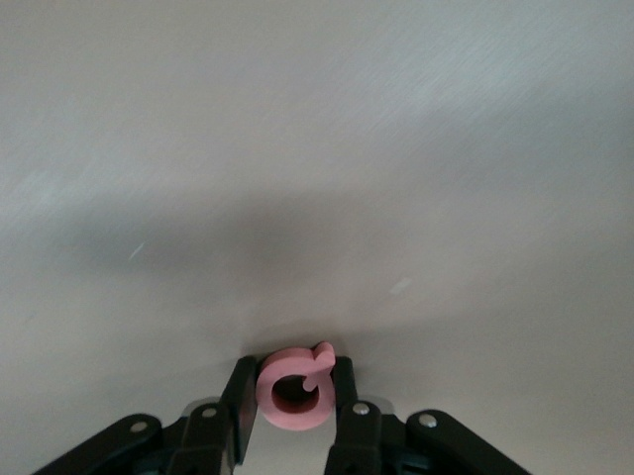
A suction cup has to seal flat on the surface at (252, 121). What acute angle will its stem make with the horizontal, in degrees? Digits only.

90

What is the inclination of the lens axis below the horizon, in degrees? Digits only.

79

